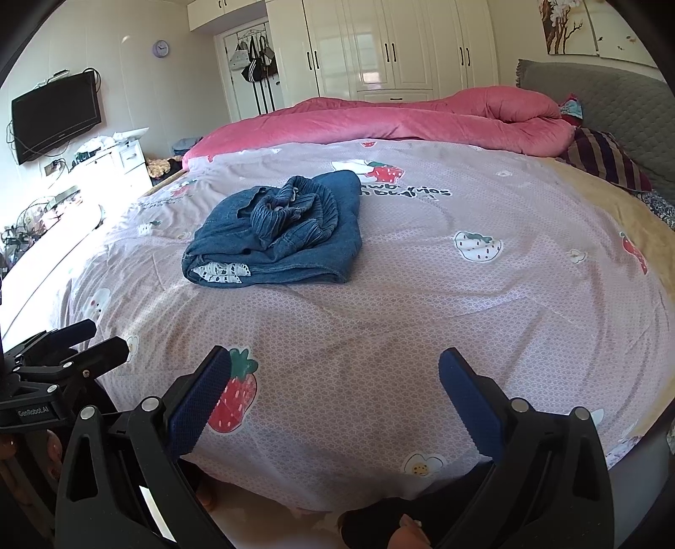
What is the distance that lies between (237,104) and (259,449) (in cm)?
386.9

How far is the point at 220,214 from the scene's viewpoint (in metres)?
0.278

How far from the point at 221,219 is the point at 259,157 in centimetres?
54.6

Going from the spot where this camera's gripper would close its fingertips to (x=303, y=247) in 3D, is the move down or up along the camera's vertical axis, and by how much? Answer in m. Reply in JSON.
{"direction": "up", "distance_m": 0.067}

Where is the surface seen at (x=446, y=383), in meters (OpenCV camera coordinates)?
(0.048, 0.045, 0.097)

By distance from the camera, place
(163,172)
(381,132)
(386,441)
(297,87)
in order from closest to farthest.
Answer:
(386,441), (381,132), (163,172), (297,87)

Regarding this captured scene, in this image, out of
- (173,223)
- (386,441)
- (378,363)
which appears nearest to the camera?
(386,441)

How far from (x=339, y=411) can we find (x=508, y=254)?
22.0 centimetres

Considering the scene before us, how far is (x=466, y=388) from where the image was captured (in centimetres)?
7.8

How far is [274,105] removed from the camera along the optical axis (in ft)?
9.157

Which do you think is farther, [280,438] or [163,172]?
[163,172]

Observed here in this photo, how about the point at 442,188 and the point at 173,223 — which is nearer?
the point at 442,188

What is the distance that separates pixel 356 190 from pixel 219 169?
596mm

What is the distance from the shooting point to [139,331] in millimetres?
226

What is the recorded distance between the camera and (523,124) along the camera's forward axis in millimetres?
670

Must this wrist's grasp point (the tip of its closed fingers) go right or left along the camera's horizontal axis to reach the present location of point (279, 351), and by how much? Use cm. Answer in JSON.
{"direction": "left", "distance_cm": 4.3}

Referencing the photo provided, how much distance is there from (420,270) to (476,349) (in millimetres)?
92

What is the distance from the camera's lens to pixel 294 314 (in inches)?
8.39

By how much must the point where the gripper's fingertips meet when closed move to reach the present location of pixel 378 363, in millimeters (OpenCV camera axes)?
(29, 22, 40)

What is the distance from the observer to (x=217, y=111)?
8.502 feet

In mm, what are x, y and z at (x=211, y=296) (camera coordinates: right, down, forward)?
(-129, 19, 249)

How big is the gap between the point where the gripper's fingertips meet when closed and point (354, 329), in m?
0.064

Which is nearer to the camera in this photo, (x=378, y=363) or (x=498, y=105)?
(x=378, y=363)

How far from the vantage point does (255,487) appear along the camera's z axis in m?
0.136

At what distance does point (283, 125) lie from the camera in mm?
778

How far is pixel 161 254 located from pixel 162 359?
0.227 m

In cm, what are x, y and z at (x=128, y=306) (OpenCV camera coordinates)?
(-27.2, 3.7, 26.2)
